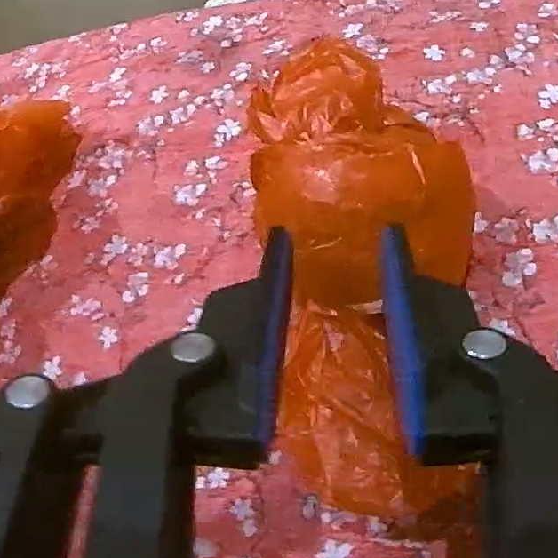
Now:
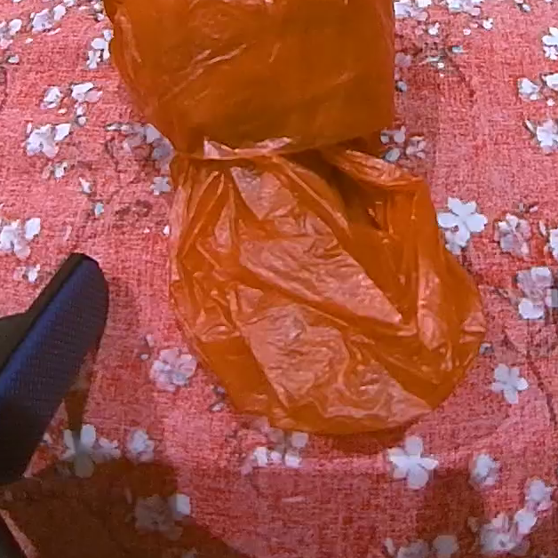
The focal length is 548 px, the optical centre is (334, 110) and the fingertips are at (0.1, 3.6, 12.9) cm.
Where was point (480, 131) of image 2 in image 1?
[487, 165]
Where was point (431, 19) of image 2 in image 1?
[455, 91]
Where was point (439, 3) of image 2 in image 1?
[461, 79]
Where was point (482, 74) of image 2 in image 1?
[491, 125]
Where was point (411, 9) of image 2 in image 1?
[441, 86]
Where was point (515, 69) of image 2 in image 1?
[516, 119]
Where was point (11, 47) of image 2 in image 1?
[157, 135]
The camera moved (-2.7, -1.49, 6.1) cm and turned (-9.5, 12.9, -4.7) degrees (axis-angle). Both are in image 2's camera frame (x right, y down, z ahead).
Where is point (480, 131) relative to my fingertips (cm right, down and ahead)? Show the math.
Match in image 1: (487, 165)
Lens distortion: small
With the camera's turn undone = (487, 165) rotated by (9.5, -12.9, 4.7) degrees = (358, 80)
Disparity in x = 358 − 480 = -122 px
Pixels from centre = 358 − 334 = 24 px
Depth = (focal length × move right − pixels from centre × move ahead) ÷ disparity = (548 × (-2.7) − 24 × 6.1) ÷ (-122) = (-1479.6 − 146.4) ÷ (-122) = -1626 ÷ (-122) = 13.3 cm
Right of the camera = (x − centre x) × depth ÷ focal length = (480 − 334) × 13.3 ÷ 548 = 3.5 cm
Down from the camera = (y − centre y) × depth ÷ focal length = (131 − 110) × 13.3 ÷ 548 = 0.5 cm
From the fingertips = (right, down, depth) − fingertips = (3.5, 0.5, 13.3) − (0.1, 3.6, 12.9) = (3.4, -3.1, 0.4) cm
Is that point where the fingertips would close? no
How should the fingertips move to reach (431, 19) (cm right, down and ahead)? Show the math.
Match in image 1: (455, 91)
Lens distortion: small
With the camera's turn undone = (455, 91) rotated by (9.5, -12.9, 4.7) degrees = (335, 5)
Disparity in x = 335 − 431 = -96 px
Pixels from centre = 335 − 334 = 1 px
Depth = (focal length × move right − pixels from centre × move ahead) ÷ disparity = (548 × (-2.7) − 1 × 6.1) ÷ (-96) = (-1479.6 − 6.1) ÷ (-96) = -1485.7 ÷ (-96) = 15.5 cm
Right of the camera = (x − centre x) × depth ÷ focal length = (431 − 334) × 15.5 ÷ 548 = 2.7 cm
Down from the camera = (y − centre y) × depth ÷ focal length = (19 − 110) × 15.5 ÷ 548 = -2.6 cm
From the fingertips = (right, down, depth) − fingertips = (2.7, -2.6, 15.5) − (0.1, 3.6, 12.9) = (2.6, -6.2, 2.6) cm
Is that point where the fingertips would close? no
